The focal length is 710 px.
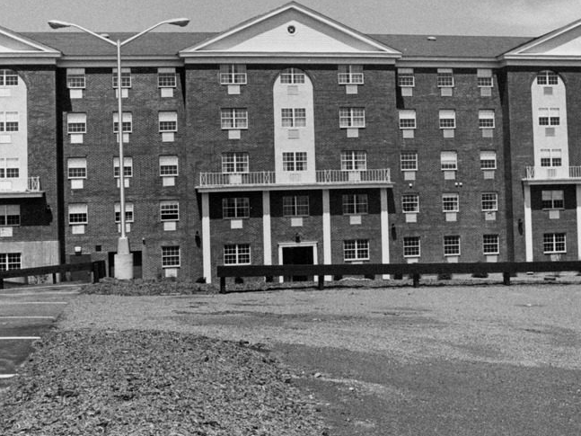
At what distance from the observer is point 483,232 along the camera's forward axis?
1866 inches

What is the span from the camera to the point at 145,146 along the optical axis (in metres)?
44.4

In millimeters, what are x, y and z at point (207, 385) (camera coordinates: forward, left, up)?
(7744, 895, -1794)

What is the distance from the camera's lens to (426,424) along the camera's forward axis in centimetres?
729

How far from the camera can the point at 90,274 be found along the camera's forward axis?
3939 cm

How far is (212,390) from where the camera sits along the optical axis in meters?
7.52

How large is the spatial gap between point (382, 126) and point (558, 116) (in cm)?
1200

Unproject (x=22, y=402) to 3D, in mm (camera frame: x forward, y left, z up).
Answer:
(7041, 2665, -1823)

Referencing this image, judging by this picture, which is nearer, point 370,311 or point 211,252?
point 370,311

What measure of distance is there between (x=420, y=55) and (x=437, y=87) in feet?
8.02

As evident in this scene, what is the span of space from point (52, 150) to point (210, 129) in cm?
965

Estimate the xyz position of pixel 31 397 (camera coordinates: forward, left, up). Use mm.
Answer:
(7126, 2596, -1799)

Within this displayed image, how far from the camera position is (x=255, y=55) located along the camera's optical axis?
44096mm

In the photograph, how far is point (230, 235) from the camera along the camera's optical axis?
43564 mm

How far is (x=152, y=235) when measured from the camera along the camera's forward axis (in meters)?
44.0

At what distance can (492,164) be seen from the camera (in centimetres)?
4815

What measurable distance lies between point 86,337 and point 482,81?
42.2 meters

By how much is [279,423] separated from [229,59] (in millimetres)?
39280

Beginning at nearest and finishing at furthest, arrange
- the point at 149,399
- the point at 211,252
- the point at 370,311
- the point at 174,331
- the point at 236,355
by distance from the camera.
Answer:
the point at 149,399 < the point at 236,355 < the point at 174,331 < the point at 370,311 < the point at 211,252

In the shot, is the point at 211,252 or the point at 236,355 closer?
the point at 236,355

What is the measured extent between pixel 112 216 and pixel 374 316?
1226 inches

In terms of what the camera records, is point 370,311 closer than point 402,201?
Yes

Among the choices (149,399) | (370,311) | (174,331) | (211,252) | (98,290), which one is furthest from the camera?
(211,252)
